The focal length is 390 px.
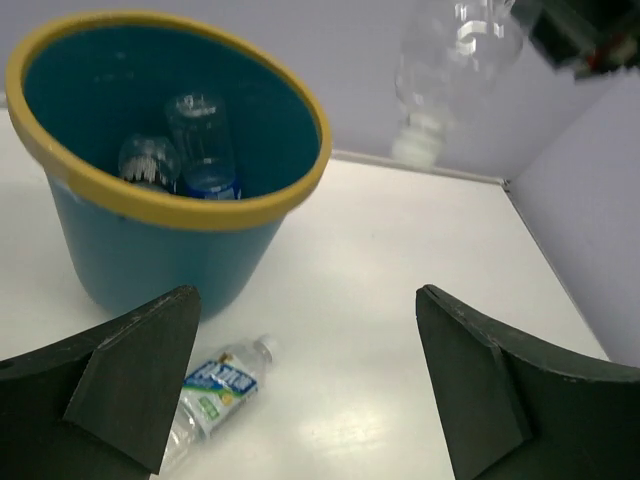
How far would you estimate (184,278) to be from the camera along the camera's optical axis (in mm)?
340

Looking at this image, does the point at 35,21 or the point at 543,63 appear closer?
the point at 35,21

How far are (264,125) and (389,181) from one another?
452 millimetres

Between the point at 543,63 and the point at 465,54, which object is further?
the point at 543,63

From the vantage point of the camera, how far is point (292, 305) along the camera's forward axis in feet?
1.838

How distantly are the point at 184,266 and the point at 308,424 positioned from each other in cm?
26.7

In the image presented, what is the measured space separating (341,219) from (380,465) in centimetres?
39.3

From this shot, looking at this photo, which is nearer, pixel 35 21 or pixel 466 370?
pixel 466 370

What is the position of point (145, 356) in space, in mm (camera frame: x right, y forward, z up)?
(-48, 104, -30)

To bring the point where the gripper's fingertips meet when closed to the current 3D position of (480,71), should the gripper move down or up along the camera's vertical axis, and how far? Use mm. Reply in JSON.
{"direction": "up", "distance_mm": 116}

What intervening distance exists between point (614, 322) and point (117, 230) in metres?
0.938

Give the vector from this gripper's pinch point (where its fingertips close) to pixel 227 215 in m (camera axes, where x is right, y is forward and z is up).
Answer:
(-0.059, 0.115, 0.037)

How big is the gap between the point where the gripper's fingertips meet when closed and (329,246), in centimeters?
50.7

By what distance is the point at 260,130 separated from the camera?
0.438 metres

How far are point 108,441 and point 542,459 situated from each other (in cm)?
8.9

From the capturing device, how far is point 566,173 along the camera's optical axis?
93.0cm

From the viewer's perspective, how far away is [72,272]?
1.541 ft

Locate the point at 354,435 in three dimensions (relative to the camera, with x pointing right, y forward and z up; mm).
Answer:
(39, 485, -237)

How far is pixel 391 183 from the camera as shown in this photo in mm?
832

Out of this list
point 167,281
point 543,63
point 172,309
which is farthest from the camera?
point 543,63

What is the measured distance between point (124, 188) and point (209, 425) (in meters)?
0.248

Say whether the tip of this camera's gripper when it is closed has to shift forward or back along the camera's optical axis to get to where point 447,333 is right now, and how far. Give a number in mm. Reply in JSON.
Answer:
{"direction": "back", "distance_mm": 37}

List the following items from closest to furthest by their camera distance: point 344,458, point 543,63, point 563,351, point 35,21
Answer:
point 563,351 < point 344,458 < point 35,21 < point 543,63

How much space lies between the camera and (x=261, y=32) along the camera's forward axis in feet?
1.997

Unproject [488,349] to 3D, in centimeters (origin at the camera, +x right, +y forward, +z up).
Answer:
(3.6, 8.5, -2.3)

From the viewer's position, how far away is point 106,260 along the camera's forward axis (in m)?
0.328

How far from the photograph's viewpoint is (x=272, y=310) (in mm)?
544
